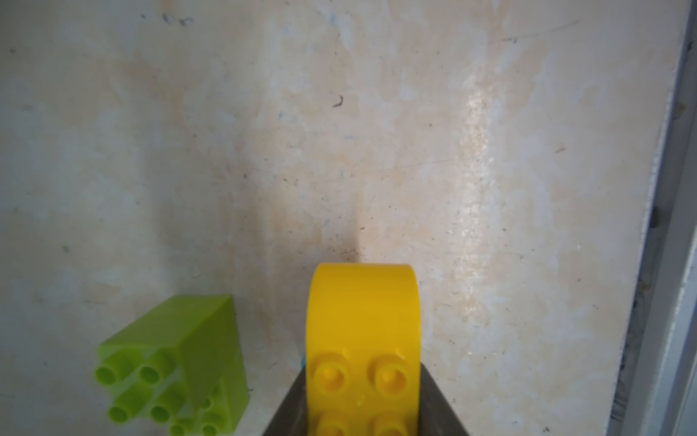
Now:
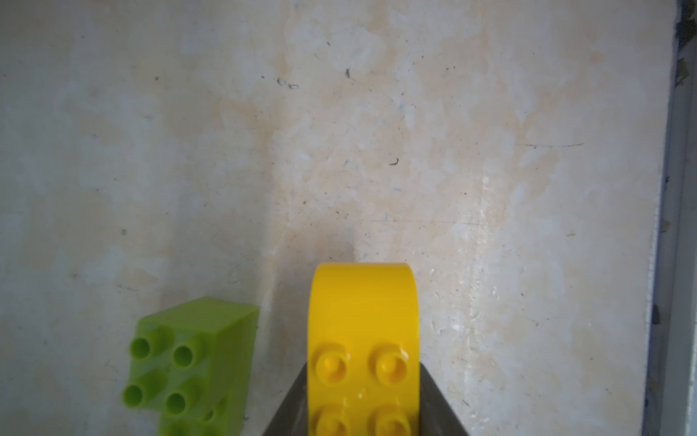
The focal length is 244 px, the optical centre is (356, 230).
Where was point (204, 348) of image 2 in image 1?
[169, 361]
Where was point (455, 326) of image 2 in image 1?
[434, 275]
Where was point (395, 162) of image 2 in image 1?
[340, 102]
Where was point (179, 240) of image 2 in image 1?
[125, 246]
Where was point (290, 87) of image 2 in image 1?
[183, 24]
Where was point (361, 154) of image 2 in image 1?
[297, 101]
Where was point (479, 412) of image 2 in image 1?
[465, 347]
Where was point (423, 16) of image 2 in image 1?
out of view
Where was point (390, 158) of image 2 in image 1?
[332, 98]
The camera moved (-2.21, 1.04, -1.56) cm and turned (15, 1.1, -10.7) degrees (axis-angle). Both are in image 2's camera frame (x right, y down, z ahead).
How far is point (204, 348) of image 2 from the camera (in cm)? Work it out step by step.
Match in image 1: (169, 361)
Lens distortion: small, but non-square pixels can throw off triangulation
Depth by eye: about 9.2 cm
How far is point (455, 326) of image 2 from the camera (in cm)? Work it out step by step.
Match in image 1: (434, 275)
Lens distortion: small, but non-square pixels can throw off triangulation
Depth by eye: about 12.4 cm
